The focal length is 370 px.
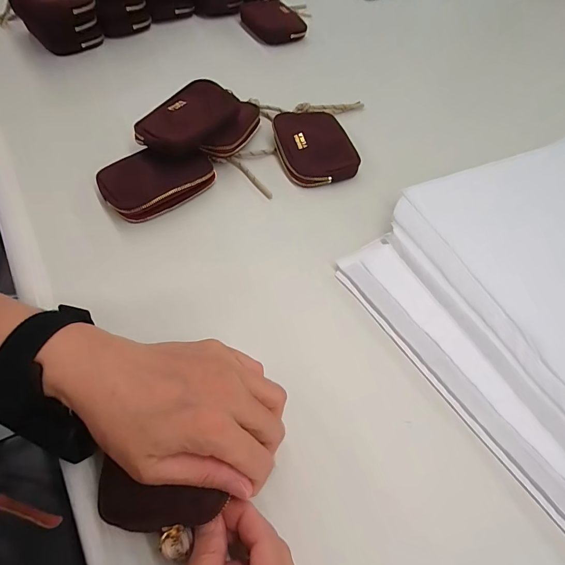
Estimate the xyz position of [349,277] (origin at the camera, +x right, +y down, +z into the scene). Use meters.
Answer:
(0.065, -0.005, 0.355)

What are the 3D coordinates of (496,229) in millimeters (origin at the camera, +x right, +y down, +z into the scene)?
(245, -61, 418)

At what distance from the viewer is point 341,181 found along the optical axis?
0.434 m

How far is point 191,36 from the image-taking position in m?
0.629

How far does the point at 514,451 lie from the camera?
277 mm

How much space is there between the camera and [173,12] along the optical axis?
0.618 meters

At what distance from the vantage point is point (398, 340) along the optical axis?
0.328 metres

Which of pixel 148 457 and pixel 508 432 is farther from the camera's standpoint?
pixel 508 432

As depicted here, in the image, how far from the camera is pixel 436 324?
0.326 m

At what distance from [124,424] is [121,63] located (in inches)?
23.58

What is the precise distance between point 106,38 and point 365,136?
0.442 m

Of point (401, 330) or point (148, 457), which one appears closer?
point (148, 457)

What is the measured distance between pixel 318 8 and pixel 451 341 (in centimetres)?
68.5

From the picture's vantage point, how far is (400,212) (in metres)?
0.385

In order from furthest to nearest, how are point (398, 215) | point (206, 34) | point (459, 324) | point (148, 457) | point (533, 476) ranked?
point (206, 34) > point (398, 215) > point (459, 324) > point (533, 476) > point (148, 457)

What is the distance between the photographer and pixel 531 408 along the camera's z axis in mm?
283

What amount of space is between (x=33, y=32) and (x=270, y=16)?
37.0 centimetres

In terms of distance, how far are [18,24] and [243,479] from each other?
2.508 feet

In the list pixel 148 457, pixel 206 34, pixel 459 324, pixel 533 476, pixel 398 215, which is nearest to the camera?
pixel 148 457

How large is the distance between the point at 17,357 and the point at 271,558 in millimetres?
185

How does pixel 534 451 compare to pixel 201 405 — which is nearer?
pixel 201 405

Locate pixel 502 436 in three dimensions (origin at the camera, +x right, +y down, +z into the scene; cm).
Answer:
(16.9, 11.9, 28.2)

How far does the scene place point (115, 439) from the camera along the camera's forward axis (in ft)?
0.669
